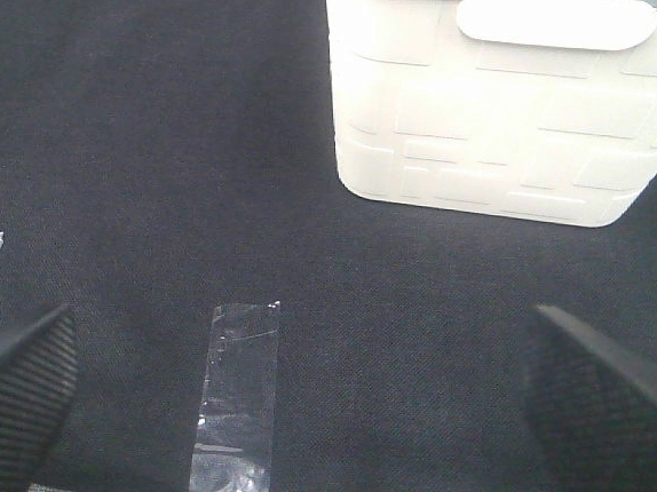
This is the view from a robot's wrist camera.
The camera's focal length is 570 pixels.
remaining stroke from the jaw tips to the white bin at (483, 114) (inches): 8.8
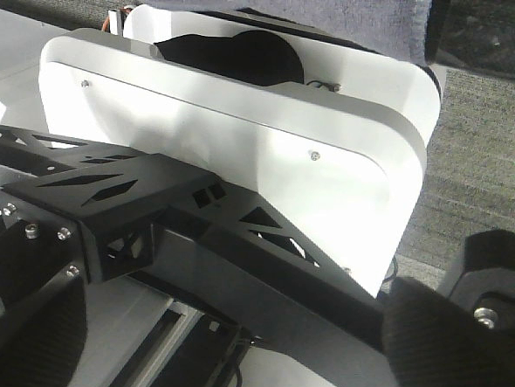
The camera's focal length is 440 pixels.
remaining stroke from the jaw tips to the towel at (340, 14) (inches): 3.8
